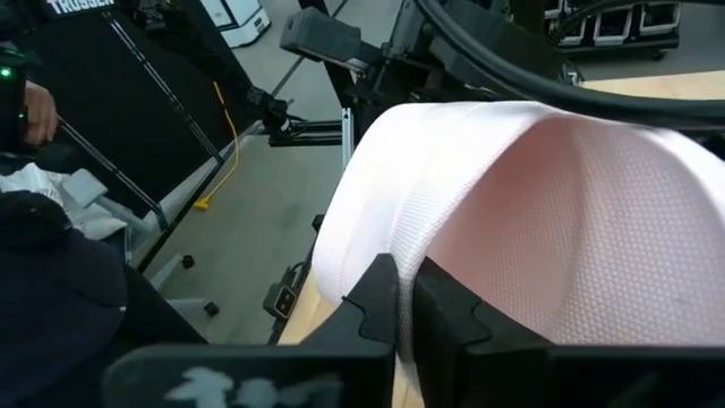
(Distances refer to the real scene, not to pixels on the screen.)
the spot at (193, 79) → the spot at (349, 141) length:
1.9 m
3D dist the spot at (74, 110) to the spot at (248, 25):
2.1 m
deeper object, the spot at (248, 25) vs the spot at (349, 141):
the spot at (248, 25)
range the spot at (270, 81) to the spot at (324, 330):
3.3 m
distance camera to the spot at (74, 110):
1.8 m
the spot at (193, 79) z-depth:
2.3 m
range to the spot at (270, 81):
3.1 m
